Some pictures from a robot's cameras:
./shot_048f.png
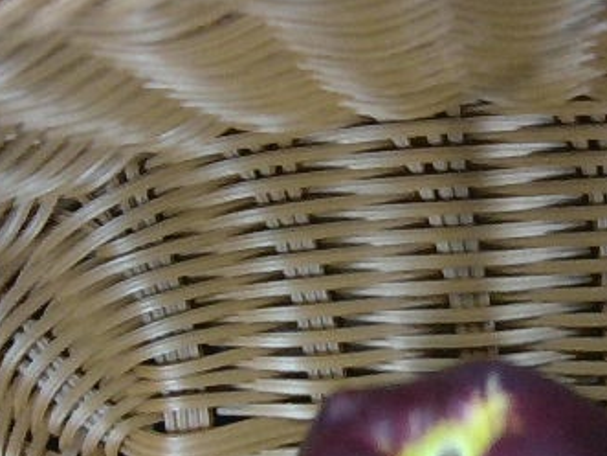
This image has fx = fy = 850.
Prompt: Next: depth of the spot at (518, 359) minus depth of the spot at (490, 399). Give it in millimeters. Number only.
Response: 37

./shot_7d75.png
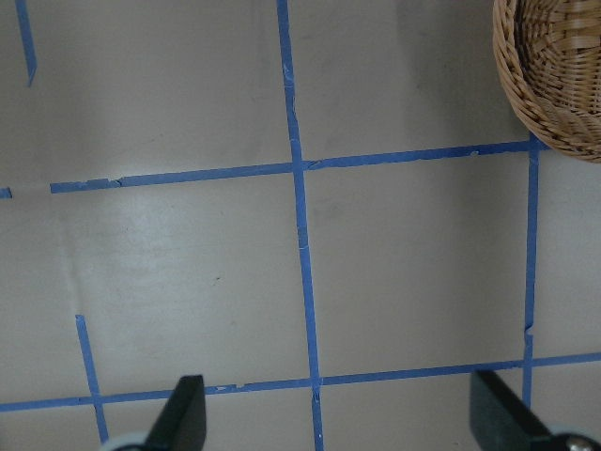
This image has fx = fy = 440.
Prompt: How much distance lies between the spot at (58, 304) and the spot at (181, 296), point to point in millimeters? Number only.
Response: 132

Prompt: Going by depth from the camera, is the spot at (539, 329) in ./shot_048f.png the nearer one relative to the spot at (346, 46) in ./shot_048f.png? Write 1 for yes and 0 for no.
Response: 0

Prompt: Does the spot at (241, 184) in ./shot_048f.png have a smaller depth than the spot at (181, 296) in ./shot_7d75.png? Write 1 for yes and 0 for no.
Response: 1

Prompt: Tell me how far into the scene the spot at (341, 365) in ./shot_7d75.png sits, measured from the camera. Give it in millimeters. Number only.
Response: 483

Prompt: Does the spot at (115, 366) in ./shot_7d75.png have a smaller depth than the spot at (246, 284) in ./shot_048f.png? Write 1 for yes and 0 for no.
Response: 0

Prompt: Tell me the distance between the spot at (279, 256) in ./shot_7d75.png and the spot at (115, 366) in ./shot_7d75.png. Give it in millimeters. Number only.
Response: 220

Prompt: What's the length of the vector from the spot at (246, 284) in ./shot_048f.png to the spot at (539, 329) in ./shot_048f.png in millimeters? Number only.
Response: 63

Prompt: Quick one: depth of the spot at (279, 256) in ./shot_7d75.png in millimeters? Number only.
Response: 456

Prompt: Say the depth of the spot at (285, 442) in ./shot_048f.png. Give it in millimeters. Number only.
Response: 190

